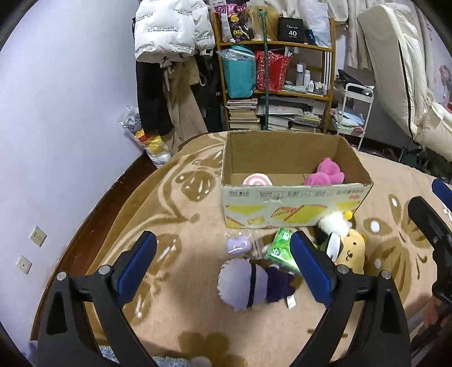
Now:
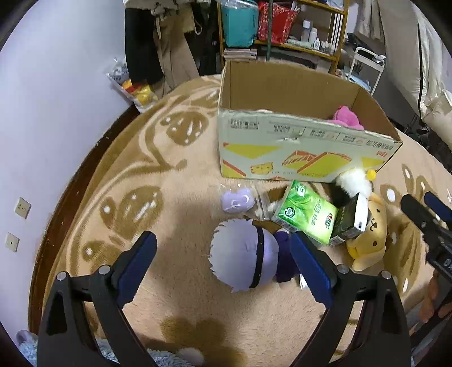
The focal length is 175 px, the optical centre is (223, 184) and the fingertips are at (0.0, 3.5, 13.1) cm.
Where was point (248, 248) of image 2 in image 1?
[245, 278]
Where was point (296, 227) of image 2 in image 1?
[282, 262]
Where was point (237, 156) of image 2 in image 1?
[236, 213]
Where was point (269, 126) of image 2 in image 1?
[256, 193]
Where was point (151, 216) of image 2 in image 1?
[172, 257]
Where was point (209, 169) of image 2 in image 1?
[217, 222]
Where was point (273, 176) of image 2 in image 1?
[265, 225]
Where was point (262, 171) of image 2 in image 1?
[256, 223]
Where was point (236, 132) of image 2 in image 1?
[234, 198]
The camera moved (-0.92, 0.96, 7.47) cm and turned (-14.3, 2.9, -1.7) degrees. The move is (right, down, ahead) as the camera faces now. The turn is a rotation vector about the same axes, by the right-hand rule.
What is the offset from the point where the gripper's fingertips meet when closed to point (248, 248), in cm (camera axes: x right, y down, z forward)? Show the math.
Same point in image 1: (245, 278)
Lens distortion: too large to triangulate
Depth by eye ≈ 14.3 cm
Right of the camera ≈ 2.1 cm
Down from the camera ≈ 5.5 cm
From the fingertips = (right, down, depth) - fingertips = (2.1, 5.5, 14.3) - (0.0, 3.5, 13.1) = (2.1, 2.0, 1.2) cm
Would closing now pinch that exact spot? no
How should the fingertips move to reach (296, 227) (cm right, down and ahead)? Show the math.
Same point in image 1: (282, 262)
Lens distortion: large, but it mostly cancels out here
With the camera's turn undone = (282, 262) rotated by (14.3, -2.9, 1.7) degrees = (267, 215)
Shift in x = 267 - 296 = -29 px
Pixels from centre = 267 - 223 = 44 px
Depth = (focal length × move right - pixels from centre × move ahead) / shift = (175 × (-0.92) - 44 × 7.47) / (-29) = (-161 - 328.68) / (-29) = -489.68 / (-29) = 16.9 cm
Right of the camera ≈ 7.7 cm
Down from the camera ≈ 4.5 cm
From the fingertips = (right, down, depth) - fingertips = (7.7, 4.5, 16.9) - (0.0, 3.5, 13.1) = (7.7, 1.0, 3.8) cm
Would closing now pinch that exact spot? no
